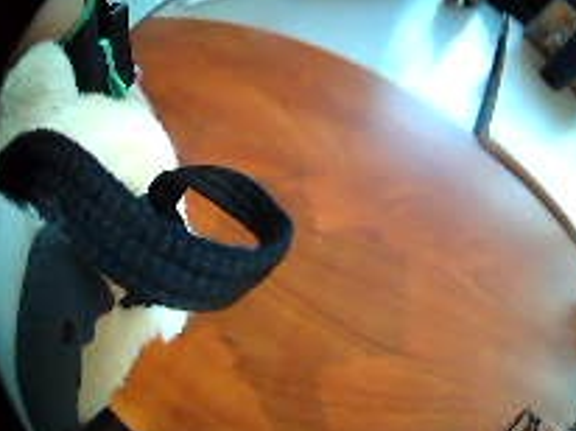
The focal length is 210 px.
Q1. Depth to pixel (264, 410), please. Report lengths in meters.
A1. 0.164 meters

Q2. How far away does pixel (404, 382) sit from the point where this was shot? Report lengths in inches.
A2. 5.9 inches

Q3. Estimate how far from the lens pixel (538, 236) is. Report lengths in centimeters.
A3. 14.8 centimeters

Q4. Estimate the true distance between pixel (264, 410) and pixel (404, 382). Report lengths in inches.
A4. 5.7 inches

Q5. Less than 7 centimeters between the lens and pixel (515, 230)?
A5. no

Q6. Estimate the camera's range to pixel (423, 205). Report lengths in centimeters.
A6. 18.6 centimeters

